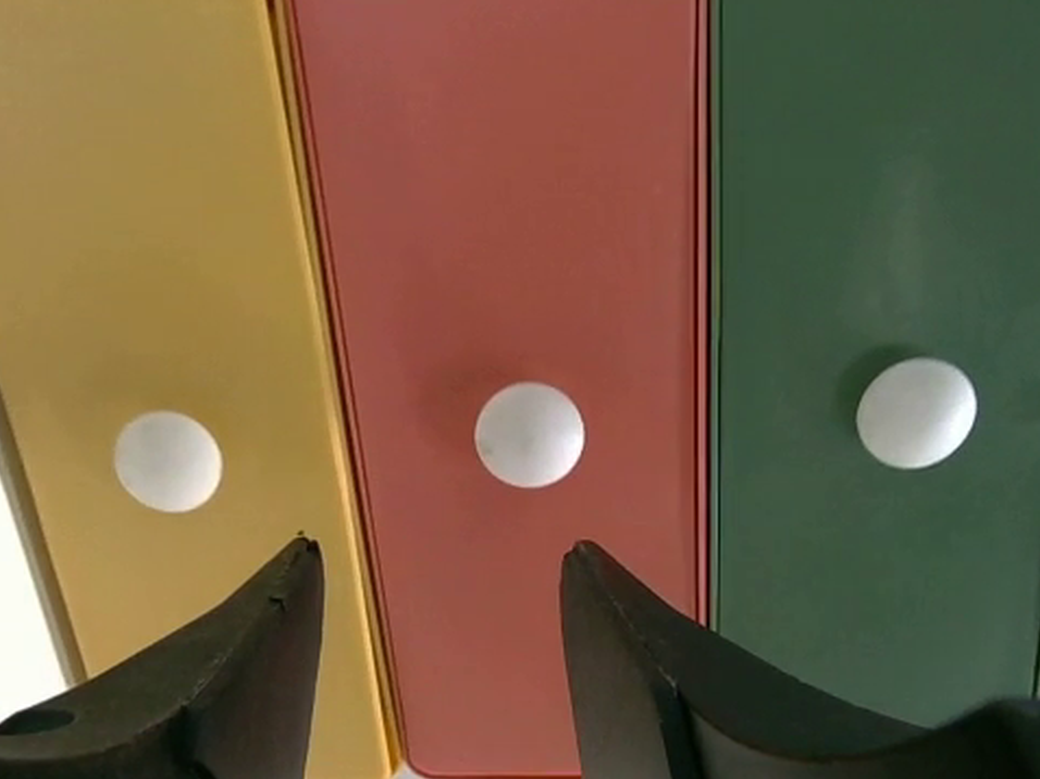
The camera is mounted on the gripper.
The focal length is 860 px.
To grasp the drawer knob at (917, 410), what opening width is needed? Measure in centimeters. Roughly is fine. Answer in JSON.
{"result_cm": 2}
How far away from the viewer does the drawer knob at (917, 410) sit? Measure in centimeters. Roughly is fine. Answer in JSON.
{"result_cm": 16}
